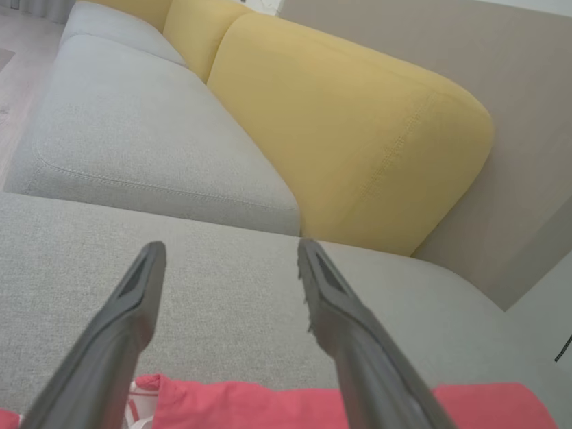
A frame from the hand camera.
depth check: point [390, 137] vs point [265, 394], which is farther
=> point [390, 137]
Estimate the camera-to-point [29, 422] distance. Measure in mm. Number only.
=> 48
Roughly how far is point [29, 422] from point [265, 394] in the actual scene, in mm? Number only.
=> 213
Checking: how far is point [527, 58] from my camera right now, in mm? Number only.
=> 813
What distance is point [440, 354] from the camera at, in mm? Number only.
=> 428
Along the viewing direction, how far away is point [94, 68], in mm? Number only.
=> 835
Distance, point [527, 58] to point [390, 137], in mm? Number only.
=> 404
